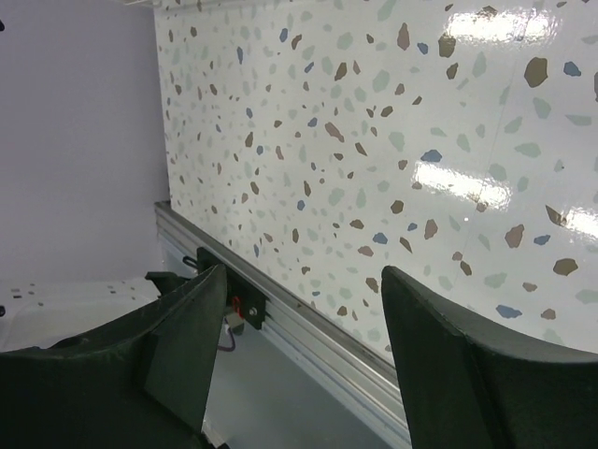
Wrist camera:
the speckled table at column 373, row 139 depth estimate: 36 cm
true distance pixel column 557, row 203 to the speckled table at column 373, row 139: 17 cm
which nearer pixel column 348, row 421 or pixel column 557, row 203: Pixel column 557, row 203
